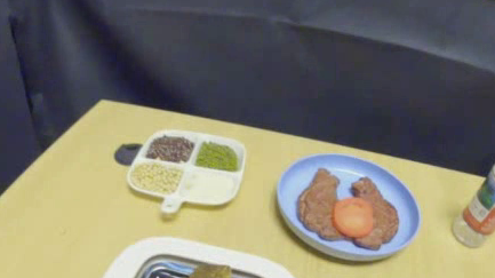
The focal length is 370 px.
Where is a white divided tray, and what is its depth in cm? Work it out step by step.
Location: (208, 187)
Edges: (131, 164), (240, 183)
Apparent size = sqrt((240 - 131)^2 + (183 - 164)^2) = 111 px
Actual size ≈ 15.8 cm
Distance from the camera = focal length * actual size / apparent size = 370 * 15.8 / 111 = 52.7 cm
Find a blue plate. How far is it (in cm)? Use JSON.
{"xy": [345, 166], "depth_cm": 55.9}
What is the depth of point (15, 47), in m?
0.67
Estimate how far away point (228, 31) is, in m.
0.65
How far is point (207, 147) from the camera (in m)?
0.57
